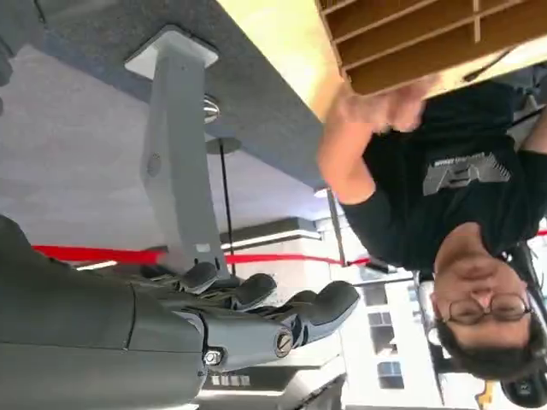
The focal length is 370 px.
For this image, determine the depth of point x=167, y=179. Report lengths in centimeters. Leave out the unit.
138.3

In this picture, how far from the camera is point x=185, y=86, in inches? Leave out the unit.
61.0

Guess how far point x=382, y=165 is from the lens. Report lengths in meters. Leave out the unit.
0.893

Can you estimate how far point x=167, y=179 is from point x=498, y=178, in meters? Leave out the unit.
1.046

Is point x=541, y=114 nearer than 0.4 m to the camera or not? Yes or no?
No

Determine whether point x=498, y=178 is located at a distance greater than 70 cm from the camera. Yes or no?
Yes

